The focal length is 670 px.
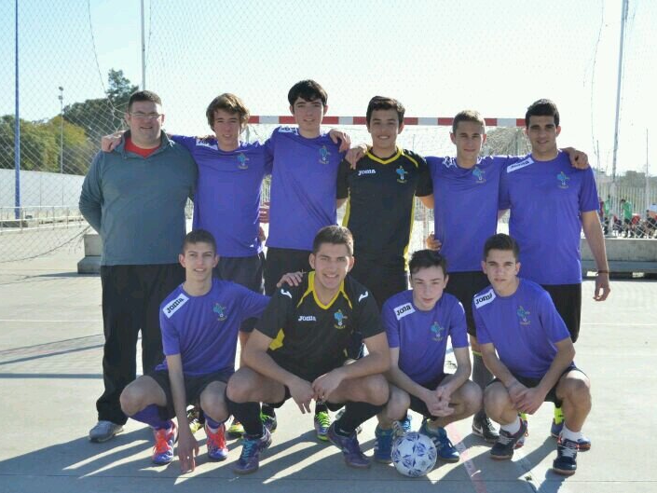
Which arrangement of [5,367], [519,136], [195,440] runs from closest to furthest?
[195,440] < [5,367] < [519,136]

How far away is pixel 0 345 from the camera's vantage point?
635cm

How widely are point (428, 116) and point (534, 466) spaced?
21.6 ft

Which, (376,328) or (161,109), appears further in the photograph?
(161,109)

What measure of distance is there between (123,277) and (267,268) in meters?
0.93

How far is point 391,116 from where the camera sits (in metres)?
4.34

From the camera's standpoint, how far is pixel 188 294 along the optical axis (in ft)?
13.1

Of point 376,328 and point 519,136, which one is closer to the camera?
point 376,328

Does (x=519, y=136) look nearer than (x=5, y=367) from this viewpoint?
No

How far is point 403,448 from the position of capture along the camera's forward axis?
3513mm

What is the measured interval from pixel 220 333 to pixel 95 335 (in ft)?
11.3

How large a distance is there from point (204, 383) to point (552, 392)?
6.52 feet

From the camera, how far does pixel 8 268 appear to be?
44.0 feet

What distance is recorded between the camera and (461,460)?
12.3ft

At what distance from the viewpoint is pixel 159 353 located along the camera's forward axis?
437 cm

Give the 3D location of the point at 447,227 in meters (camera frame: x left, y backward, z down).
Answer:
(-0.78, -4.36, -0.12)

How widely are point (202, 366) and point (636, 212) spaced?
29.8m

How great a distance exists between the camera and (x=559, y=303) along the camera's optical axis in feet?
13.7

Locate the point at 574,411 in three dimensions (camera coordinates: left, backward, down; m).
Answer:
(-1.34, -3.61, 0.90)

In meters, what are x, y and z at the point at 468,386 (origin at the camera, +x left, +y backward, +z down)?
(-0.79, -3.74, 0.79)

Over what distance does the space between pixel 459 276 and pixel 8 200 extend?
28.5 metres

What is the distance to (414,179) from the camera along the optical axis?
442cm

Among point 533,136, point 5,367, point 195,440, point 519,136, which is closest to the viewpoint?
point 195,440
